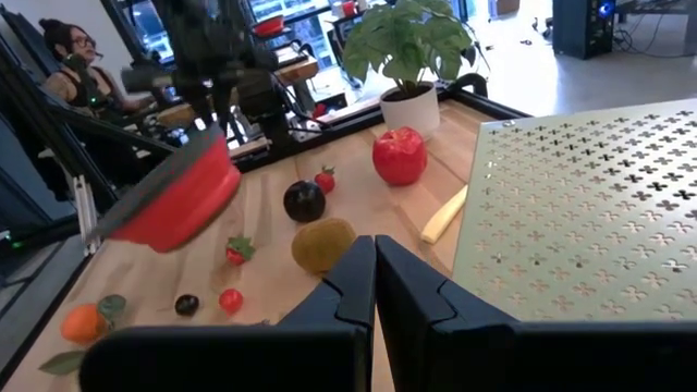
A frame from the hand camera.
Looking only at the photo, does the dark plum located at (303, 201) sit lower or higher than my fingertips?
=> Higher
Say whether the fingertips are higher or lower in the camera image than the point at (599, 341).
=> Higher
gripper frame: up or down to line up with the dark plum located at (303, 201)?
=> Down
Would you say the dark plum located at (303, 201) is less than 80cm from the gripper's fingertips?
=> Yes
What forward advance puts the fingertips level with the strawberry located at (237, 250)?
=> 0.295m
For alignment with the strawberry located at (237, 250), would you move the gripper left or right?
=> Left
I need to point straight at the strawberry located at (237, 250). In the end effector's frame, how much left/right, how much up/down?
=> Left 0.147m; down 0.169m
